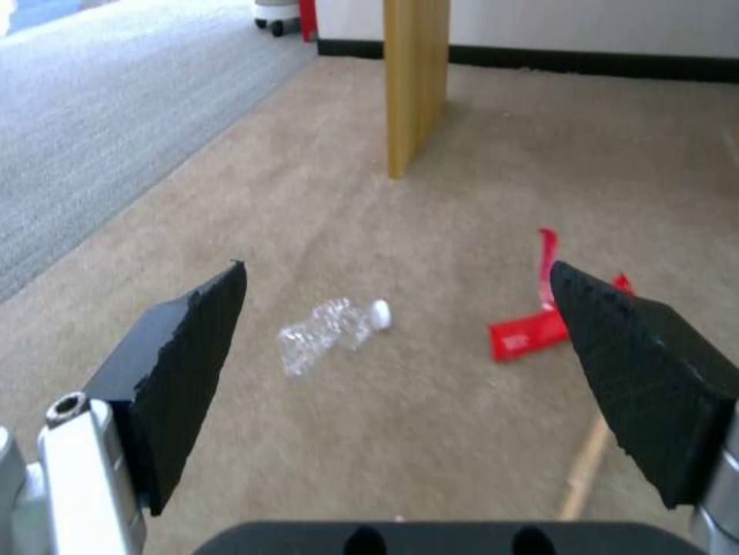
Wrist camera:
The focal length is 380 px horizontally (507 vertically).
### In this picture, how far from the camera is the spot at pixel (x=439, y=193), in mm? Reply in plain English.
The camera is separated from the spot at pixel (x=439, y=193) by 764 mm.

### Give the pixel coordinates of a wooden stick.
(x=584, y=467)

